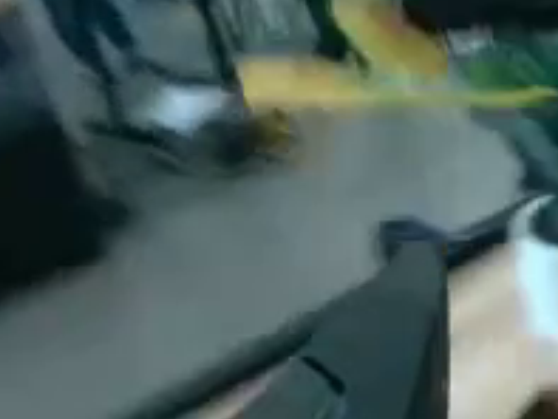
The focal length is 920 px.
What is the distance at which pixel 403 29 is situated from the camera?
0.688 feet

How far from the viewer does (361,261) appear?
271.4 centimetres

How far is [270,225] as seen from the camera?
3.130 meters

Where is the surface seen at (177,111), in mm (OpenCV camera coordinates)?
(-379, -387, 3669)

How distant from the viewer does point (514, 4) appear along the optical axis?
201mm

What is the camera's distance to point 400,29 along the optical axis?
20.9cm

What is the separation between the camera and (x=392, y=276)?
0.097 meters

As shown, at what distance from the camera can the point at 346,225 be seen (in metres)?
2.956

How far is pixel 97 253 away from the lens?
3236 millimetres

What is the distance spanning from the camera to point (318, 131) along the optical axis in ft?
12.497
